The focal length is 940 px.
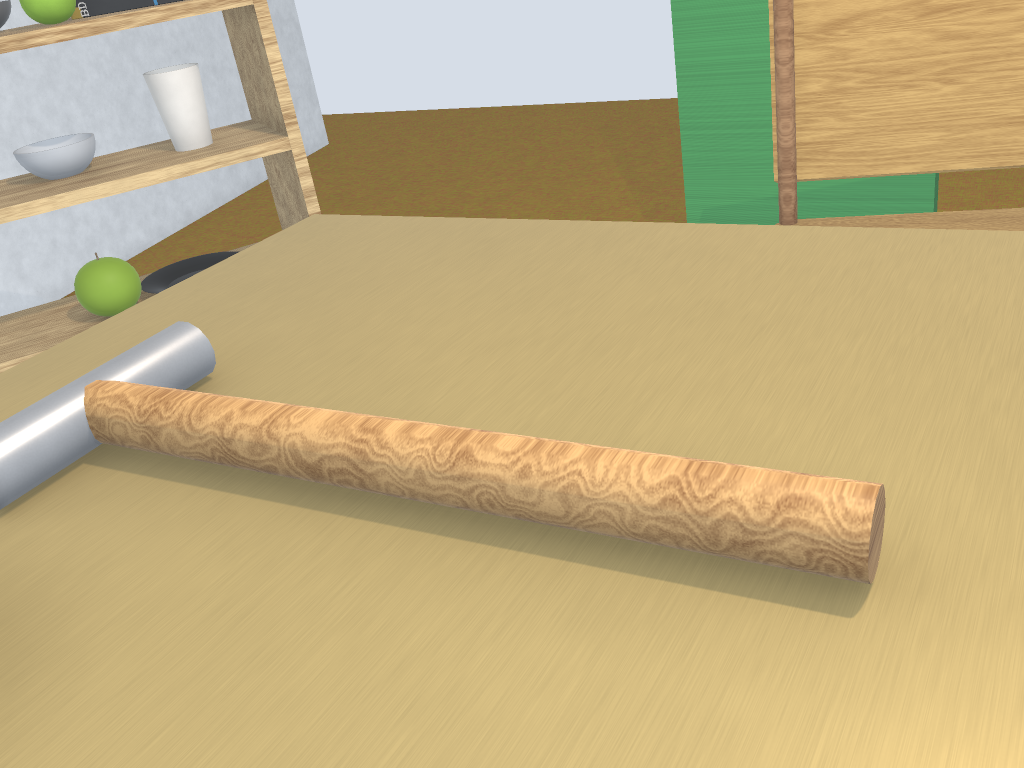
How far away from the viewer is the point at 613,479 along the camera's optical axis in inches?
10.07

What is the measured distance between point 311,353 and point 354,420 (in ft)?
0.424

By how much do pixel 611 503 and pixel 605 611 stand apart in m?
0.029

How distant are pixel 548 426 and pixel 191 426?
12.6 cm

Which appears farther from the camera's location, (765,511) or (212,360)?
(212,360)

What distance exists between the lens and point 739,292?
16.21 inches

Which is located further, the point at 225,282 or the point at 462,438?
the point at 225,282

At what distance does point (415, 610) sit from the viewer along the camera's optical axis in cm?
25.6

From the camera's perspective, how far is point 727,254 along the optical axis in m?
0.454

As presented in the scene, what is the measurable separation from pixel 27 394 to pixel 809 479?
1.174ft

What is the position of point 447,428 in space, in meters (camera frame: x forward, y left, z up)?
(0.291, 0.020, -0.014)

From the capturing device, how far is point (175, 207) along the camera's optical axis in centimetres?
384.2

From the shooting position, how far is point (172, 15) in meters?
1.133

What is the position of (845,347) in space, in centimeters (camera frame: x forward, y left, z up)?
(35.2, -12.4, 1.4)

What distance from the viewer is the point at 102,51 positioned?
3.461 meters

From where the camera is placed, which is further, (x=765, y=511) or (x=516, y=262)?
(x=516, y=262)

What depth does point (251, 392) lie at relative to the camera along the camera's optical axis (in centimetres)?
39.8
